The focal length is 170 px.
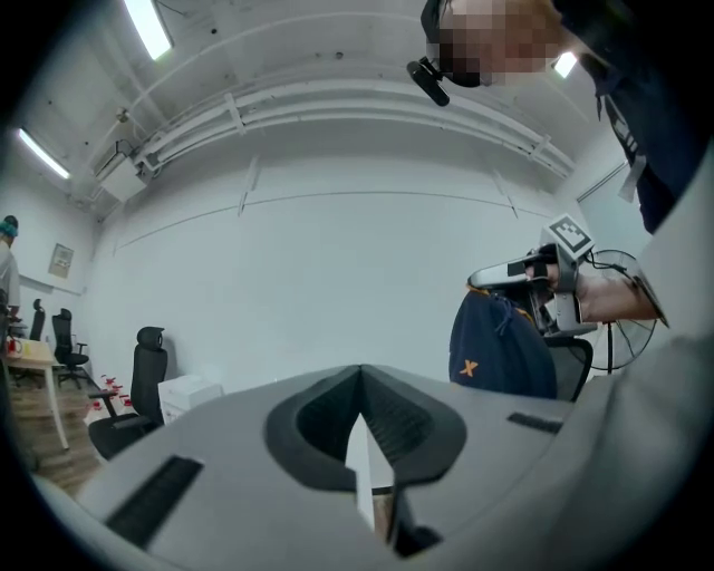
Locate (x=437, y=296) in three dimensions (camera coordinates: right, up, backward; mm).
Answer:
(509, -80, -1003)

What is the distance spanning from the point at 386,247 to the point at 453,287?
1.696ft

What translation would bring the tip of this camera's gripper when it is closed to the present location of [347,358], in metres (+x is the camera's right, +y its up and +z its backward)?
(-0.061, -0.366, -0.782)

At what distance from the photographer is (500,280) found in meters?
0.182

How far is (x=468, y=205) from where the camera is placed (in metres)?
1.219

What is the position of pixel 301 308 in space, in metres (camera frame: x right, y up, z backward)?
(-0.323, -0.146, -0.953)

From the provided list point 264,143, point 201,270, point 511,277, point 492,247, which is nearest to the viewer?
point 511,277

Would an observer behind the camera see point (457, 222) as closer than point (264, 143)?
Yes

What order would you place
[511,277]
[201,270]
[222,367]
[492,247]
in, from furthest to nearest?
[492,247]
[201,270]
[222,367]
[511,277]

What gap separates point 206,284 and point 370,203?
1329 mm

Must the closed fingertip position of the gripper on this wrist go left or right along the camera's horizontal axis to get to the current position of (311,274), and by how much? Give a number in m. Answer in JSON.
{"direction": "left", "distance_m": 0.284}

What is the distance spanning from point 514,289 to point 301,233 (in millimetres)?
1123

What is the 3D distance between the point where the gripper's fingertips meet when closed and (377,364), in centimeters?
88.0

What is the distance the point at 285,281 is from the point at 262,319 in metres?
0.269

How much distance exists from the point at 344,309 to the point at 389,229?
0.617 m

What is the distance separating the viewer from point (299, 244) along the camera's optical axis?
1055 millimetres

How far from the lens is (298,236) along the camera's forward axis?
1069 millimetres

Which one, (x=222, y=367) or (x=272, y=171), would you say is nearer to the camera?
(x=222, y=367)

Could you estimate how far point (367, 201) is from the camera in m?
1.162

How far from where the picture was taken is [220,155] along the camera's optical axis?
136.8 cm

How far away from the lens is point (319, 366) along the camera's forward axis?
87.6cm

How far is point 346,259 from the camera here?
103.8cm

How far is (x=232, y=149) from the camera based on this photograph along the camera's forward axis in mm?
1381

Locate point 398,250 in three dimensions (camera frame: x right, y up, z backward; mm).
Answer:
(271, 216, -1069)

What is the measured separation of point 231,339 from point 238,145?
213.7 centimetres

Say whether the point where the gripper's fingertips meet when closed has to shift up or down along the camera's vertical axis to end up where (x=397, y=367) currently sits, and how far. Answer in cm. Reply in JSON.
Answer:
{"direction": "down", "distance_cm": 42.5}
